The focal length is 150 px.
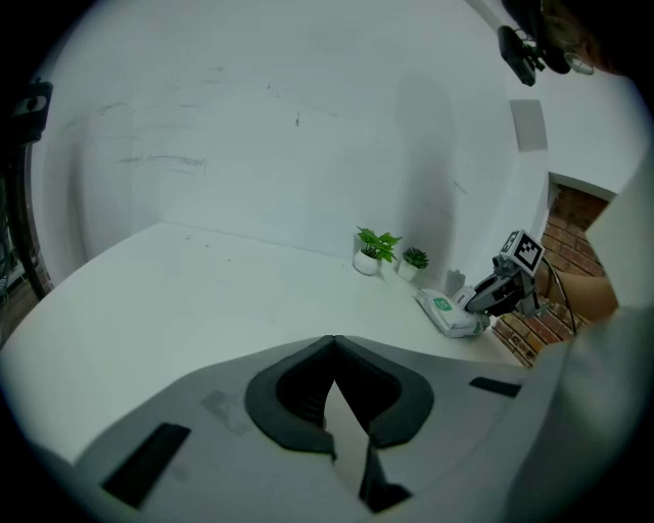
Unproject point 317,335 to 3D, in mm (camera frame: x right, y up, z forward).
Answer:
(-13, -81, 160)

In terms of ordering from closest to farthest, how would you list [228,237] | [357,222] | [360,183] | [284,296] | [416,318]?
1. [284,296]
2. [416,318]
3. [228,237]
4. [360,183]
5. [357,222]

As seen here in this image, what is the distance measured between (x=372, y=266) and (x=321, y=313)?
168 millimetres

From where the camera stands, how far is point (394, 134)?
0.874 ft

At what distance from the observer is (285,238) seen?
0.324 metres

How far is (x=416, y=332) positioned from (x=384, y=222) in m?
0.253

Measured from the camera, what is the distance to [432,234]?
1.324 ft

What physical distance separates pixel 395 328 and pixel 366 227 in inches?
9.12

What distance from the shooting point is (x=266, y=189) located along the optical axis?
0.272 meters

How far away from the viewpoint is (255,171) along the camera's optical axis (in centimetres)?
25.3

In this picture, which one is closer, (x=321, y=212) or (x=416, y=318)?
(x=416, y=318)

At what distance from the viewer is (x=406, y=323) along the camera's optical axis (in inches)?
8.79

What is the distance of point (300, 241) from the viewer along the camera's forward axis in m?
0.335

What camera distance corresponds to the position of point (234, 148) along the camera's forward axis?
0.735 ft

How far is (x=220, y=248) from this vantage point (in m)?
0.237

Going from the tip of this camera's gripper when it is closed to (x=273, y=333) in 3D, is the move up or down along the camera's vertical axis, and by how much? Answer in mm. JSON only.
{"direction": "down", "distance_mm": 20}

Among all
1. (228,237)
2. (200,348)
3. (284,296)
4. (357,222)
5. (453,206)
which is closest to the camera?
(200,348)

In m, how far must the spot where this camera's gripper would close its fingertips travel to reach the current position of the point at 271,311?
0.095

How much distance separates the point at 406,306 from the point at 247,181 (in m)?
0.384

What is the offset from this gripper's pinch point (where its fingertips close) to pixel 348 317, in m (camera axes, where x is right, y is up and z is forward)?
(0.019, -0.022, 0.091)

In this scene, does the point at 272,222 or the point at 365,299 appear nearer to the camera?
the point at 365,299

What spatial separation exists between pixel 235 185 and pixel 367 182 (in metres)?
0.269

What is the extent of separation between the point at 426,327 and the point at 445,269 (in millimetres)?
369

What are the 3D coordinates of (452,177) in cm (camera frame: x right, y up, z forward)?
(34.6, 23.8, 33.5)

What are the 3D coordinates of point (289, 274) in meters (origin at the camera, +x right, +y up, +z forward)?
(-0.064, -0.021, 0.244)

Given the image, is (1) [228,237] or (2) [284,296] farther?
(1) [228,237]

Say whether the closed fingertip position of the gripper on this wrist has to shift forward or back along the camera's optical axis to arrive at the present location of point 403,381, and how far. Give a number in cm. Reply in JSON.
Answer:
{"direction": "back", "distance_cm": 5.7}
